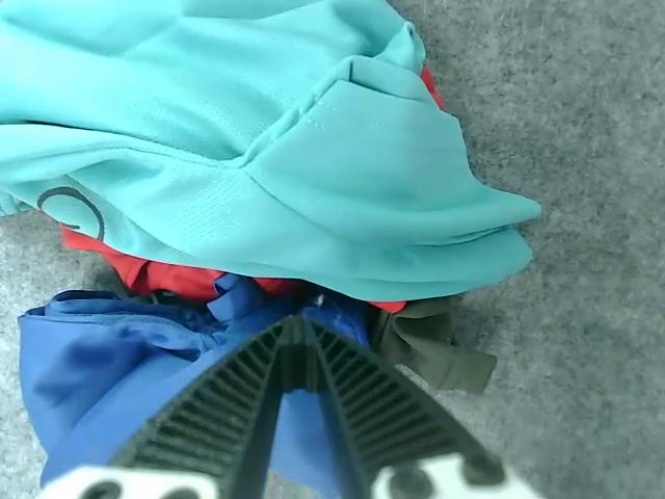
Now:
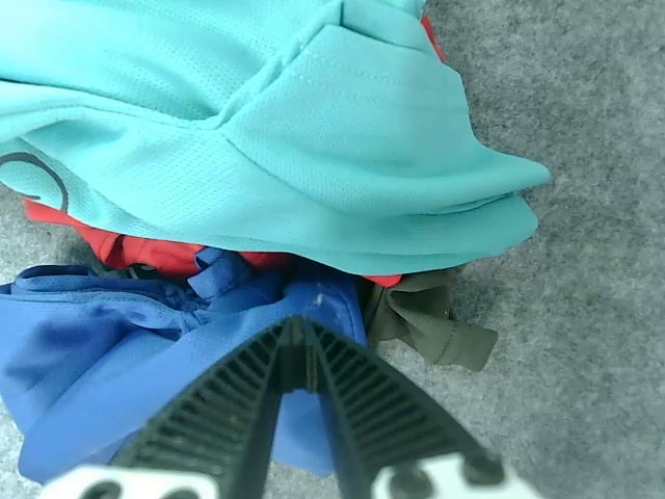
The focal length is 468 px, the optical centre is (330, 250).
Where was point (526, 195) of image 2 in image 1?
[522, 229]
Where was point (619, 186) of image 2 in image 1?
[610, 221]
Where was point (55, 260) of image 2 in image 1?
[82, 286]
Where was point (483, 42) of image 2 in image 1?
[479, 90]
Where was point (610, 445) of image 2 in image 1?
[612, 473]
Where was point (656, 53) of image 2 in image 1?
[638, 100]
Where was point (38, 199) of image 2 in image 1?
[78, 228]
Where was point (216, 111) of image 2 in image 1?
[241, 152]
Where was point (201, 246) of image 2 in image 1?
[220, 273]
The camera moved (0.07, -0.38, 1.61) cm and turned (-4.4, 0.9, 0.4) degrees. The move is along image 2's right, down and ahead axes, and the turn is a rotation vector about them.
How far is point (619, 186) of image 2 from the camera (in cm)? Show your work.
Same point in image 1: (610, 221)
Lens distortion: small
With the camera's turn undone = (610, 221) rotated by (4.4, -0.9, -0.4) degrees = (602, 183)
Parallax in x = 602 - 619 = -17 px
Pixels from centre = 602 - 330 = 272 px
Depth = (focal length · move right - pixels from centre · move ahead) / parallax = (468 · 0.07 - 272 · 1.61) / (-17) = (32.76 - 437.92) / (-17) = -405.16 / (-17) = 23.8 cm
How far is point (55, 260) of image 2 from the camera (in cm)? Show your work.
Same point in image 1: (82, 286)
Lens distortion: small
With the camera's turn undone = (82, 286) rotated by (4.4, -0.9, -0.4) degrees = (73, 252)
Parallax in x = 73 - 55 = 18 px
Pixels from centre = 73 - 330 = -257 px
Depth = (focal length · move right - pixels from centre · move ahead) / parallax = (468 · 0.07 - (-257) · 1.61) / 18 = (32.76 - (-413.77)) / 18 = 446.53 / 18 = 24.8 cm
